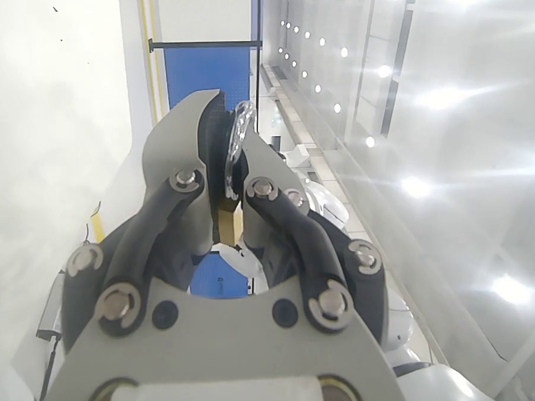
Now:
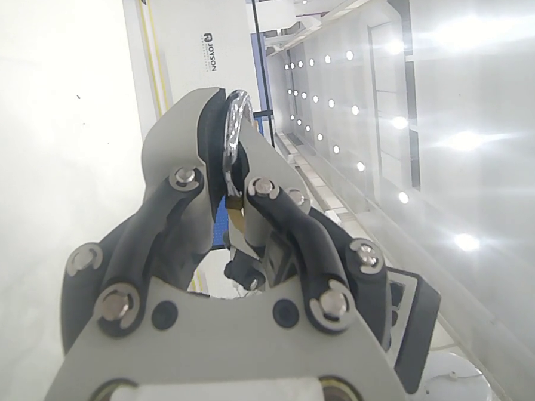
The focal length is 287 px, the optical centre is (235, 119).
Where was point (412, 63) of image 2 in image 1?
[411, 12]
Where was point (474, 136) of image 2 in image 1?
[451, 96]
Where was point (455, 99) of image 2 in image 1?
[443, 57]
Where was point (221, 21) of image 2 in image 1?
out of view
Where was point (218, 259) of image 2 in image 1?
hidden
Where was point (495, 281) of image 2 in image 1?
[434, 224]
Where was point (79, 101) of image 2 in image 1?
[56, 15]
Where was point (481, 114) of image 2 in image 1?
[463, 76]
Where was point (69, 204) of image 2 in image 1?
[46, 127]
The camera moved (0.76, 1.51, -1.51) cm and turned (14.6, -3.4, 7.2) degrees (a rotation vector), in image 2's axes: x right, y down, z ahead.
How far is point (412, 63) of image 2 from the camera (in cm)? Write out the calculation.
In image 1: (411, 12)
Lens distortion: small
With the camera's turn undone = (411, 12) rotated by (-14.6, 3.4, -7.2) degrees = (412, 66)
Disparity in y = 66 - 63 = 3 px, too small to triangulate
Depth ≈ 471.8 cm
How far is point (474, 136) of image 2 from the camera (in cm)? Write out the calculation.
In image 1: (451, 96)
Lens distortion: too large to triangulate
Depth ≈ 374.3 cm
